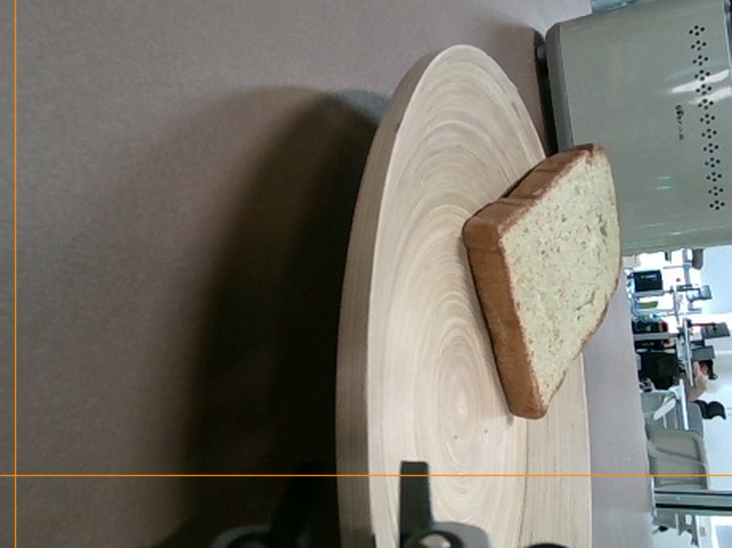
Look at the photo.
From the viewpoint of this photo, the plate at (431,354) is 23.8 centimeters away.
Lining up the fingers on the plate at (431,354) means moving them 2.1 centimeters right and 2.1 centimeters up.
